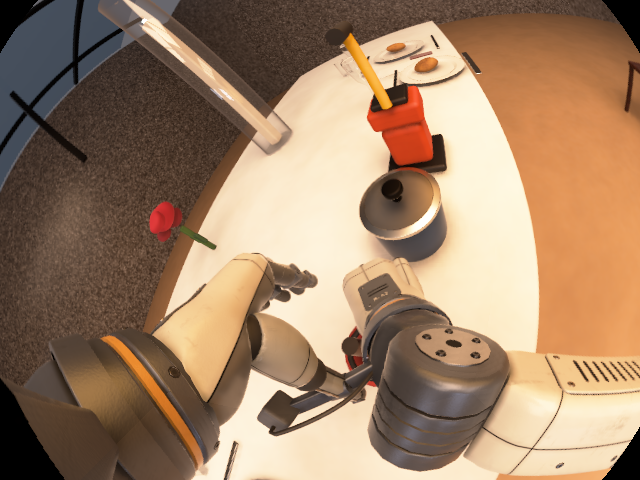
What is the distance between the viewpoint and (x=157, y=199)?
402.4 cm

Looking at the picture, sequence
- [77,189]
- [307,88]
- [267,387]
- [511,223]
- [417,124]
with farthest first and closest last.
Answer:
[77,189] > [307,88] > [267,387] > [417,124] > [511,223]

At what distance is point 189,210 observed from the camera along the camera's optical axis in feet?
15.30

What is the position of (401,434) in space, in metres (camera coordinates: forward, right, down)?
(0.060, 0.032, 0.077)

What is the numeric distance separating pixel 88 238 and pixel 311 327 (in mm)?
5181

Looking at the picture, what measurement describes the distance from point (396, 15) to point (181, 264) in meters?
6.62

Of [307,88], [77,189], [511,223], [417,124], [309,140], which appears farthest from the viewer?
[77,189]

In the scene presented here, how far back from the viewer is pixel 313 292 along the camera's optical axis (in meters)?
0.47

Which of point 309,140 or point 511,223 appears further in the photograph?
point 309,140

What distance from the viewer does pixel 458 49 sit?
182.2 cm

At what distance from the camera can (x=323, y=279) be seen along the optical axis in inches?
18.47

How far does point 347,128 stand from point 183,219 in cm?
504.4

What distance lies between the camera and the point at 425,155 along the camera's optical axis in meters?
0.40

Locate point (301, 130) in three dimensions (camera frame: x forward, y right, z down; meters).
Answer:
(0.960, -0.087, -0.514)

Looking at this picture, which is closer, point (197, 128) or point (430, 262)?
point (430, 262)

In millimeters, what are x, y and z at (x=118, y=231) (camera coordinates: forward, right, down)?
(3308, -4192, -177)

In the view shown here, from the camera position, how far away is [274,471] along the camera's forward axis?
279 millimetres

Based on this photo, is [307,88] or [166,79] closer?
[307,88]

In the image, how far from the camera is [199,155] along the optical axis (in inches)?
189.16

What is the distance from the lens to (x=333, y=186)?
603 millimetres

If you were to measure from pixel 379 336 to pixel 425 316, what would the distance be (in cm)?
3.0

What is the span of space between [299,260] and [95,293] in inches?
202.73

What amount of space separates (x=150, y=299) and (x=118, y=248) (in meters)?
1.32
